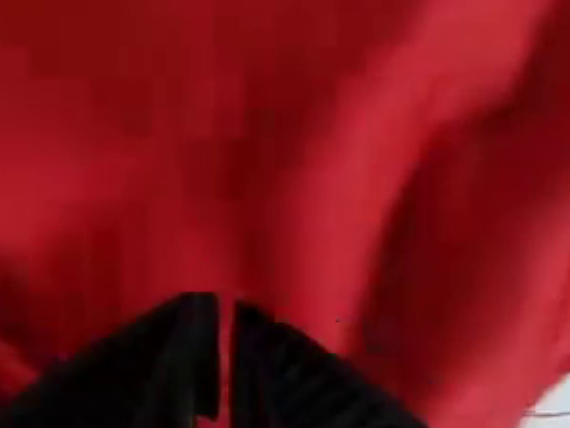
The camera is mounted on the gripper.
- Depth check: which is nearer the camera, the surface at (148,394) or the surface at (526,290)?
= surface at (148,394)
- Depth check: which is nearer the camera, the surface at (473,141) or the surface at (169,327)?
= surface at (169,327)
- Depth check: which is nearer the camera, the surface at (66,373) or the surface at (367,336)?
= surface at (66,373)
